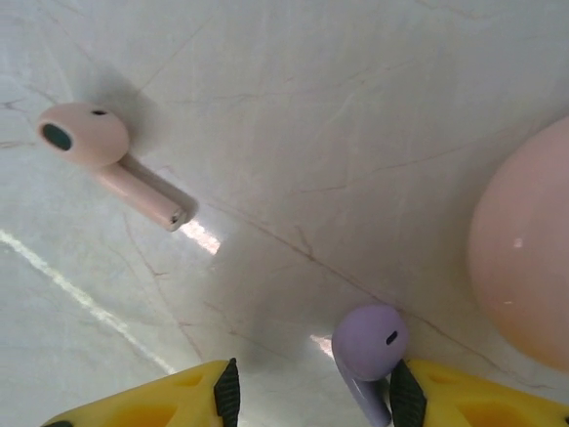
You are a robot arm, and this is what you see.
Sliding the pink earbud at pixel [88, 142] straight sideways out of the frame, which way is the longer trip, left or right? Answer: right
Would pulling the pink earbud at pixel [88, 142] to the left bring it closer to the centre of the photo? Answer: no
